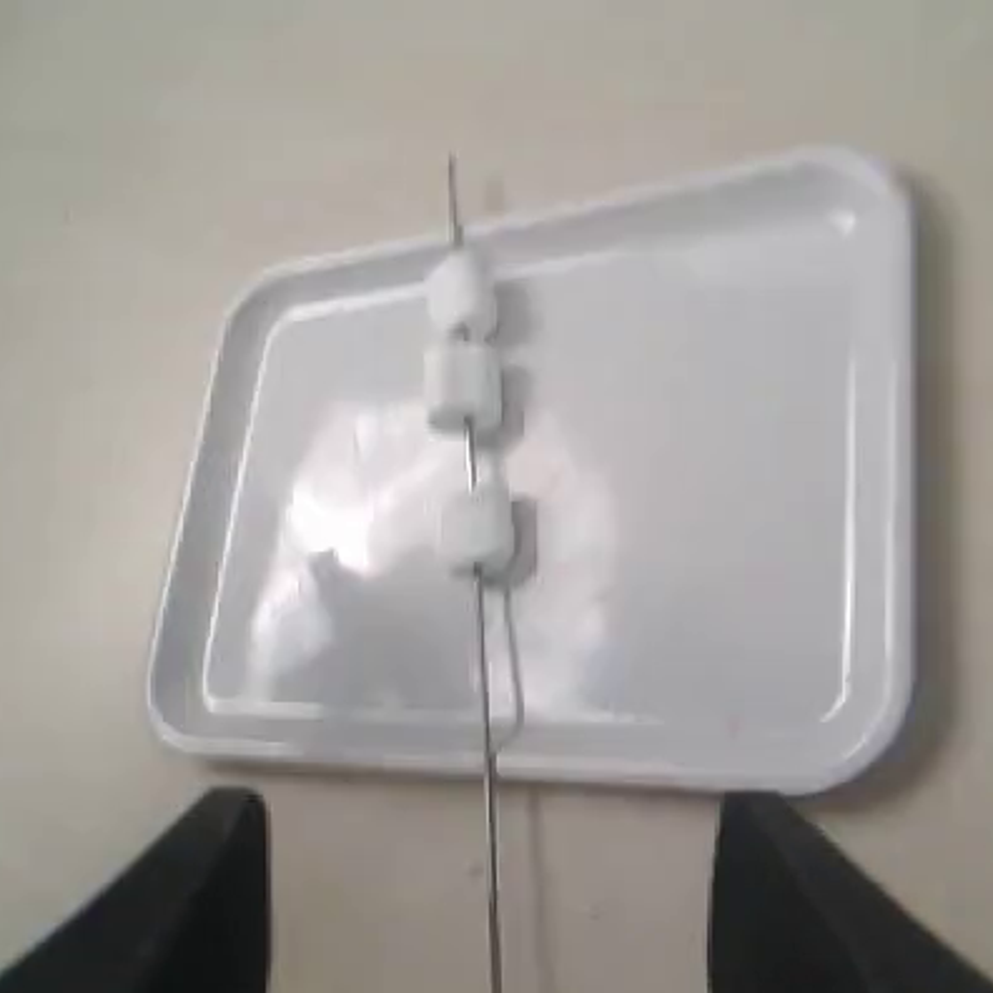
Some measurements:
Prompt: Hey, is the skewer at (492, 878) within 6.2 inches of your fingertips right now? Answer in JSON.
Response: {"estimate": false}

